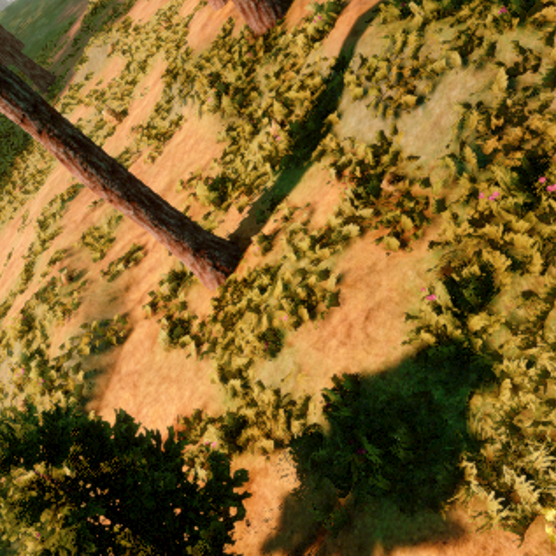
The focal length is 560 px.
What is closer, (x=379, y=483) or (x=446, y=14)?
(x=379, y=483)

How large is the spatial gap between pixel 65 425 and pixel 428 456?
334cm

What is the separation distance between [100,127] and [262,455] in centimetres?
1560

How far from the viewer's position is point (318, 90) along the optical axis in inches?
381

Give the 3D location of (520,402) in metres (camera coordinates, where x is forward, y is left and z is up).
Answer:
(5.44, -2.14, -1.07)

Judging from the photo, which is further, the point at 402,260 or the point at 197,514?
the point at 402,260

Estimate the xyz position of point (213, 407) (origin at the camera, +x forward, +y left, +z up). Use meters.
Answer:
(8.25, 0.96, -1.81)

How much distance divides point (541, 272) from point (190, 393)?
5.23 metres

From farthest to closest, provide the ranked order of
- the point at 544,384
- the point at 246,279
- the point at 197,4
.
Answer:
the point at 197,4
the point at 246,279
the point at 544,384

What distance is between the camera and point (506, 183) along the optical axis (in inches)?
231

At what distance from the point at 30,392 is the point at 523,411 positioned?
399 inches

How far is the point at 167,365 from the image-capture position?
9.51m

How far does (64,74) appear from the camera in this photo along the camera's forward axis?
26054 mm

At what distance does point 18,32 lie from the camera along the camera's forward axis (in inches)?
1642

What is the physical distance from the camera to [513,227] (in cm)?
594

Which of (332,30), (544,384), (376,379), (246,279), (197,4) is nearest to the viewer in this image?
(544,384)

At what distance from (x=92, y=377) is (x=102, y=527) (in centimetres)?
604

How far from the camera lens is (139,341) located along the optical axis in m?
10.5

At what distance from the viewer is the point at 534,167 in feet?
19.7

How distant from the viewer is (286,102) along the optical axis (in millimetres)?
10241

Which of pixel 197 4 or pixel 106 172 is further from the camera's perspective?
pixel 197 4

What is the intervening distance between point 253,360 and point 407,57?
15.2 ft

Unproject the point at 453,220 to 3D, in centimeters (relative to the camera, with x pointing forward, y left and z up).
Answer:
(649, -194, 68)
